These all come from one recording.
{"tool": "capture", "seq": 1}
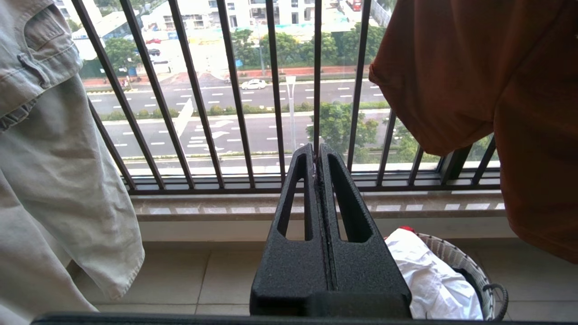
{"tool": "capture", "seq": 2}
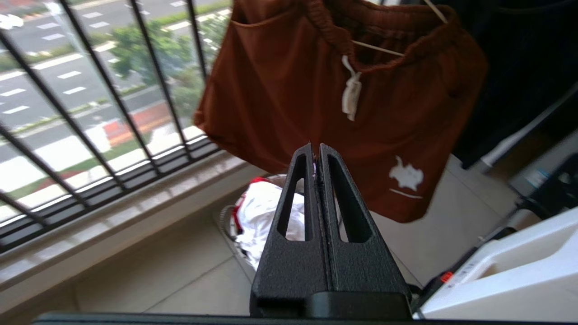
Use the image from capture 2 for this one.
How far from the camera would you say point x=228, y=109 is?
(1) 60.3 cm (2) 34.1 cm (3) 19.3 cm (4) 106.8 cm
(1)
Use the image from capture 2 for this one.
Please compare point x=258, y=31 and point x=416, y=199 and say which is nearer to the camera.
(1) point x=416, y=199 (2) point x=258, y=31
(2)
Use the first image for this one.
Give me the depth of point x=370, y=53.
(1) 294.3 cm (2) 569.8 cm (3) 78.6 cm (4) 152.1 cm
(3)
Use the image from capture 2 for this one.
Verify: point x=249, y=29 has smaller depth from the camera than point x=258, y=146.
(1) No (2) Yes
(2)
